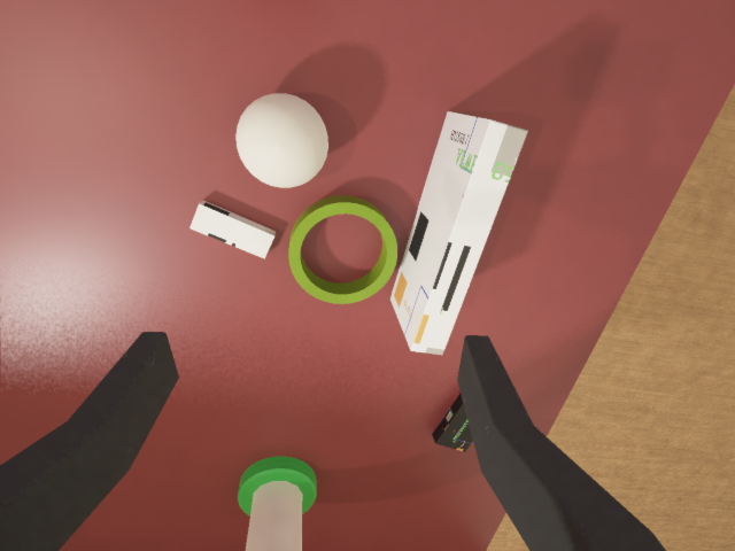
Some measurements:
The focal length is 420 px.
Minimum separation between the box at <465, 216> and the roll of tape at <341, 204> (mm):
12 millimeters
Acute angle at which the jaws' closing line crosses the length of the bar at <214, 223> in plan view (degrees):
27°
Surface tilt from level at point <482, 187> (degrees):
0°
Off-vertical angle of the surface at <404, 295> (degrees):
0°
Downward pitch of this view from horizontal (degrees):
64°
